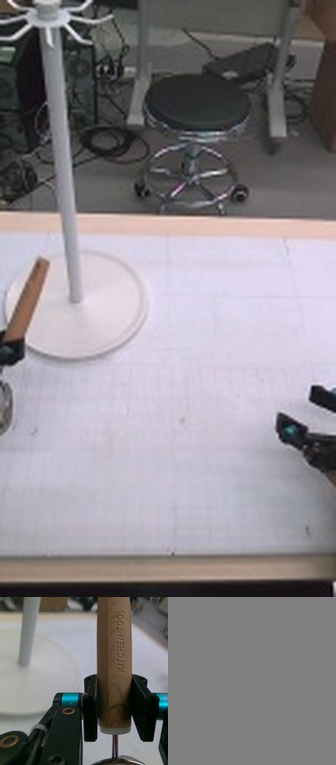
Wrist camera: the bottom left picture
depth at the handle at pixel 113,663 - 3.3 inches
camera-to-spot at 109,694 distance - 3.3 inches
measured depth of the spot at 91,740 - 3.1 inches
